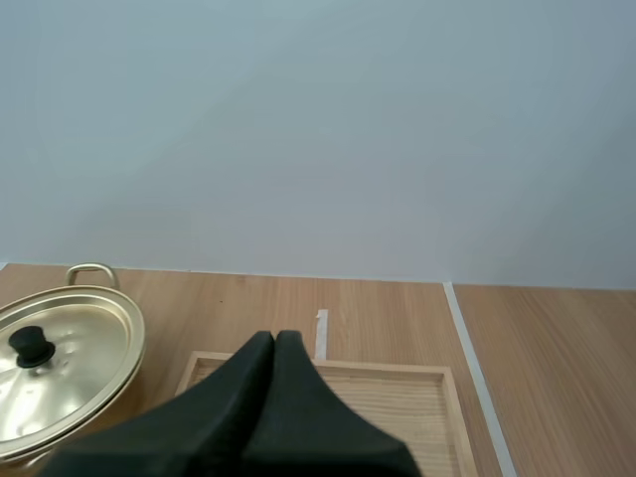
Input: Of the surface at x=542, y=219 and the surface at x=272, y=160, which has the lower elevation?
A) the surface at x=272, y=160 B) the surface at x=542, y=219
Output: B
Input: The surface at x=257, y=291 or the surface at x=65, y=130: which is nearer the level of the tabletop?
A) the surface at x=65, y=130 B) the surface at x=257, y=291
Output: B
